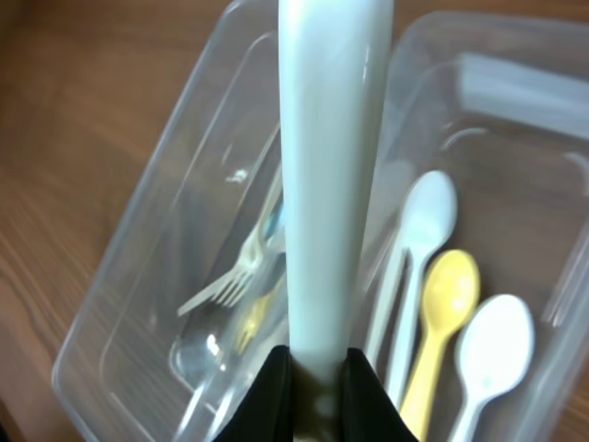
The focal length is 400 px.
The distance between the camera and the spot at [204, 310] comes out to 35.5 cm.
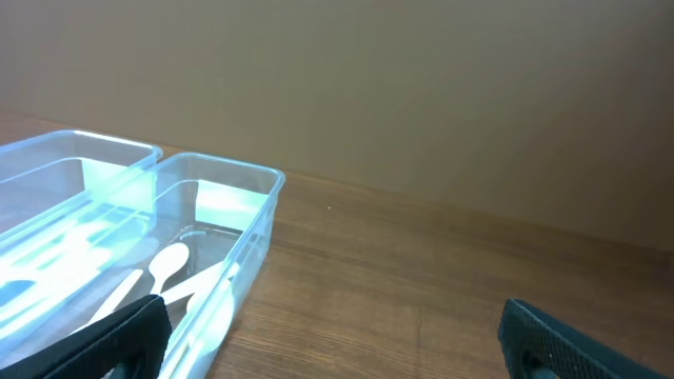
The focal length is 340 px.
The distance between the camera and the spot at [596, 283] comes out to 47.4 cm.
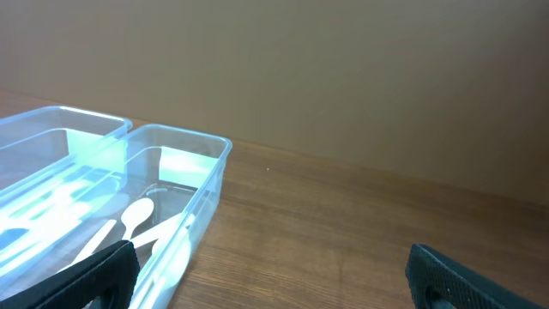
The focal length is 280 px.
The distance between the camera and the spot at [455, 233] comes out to 45.2 cm.
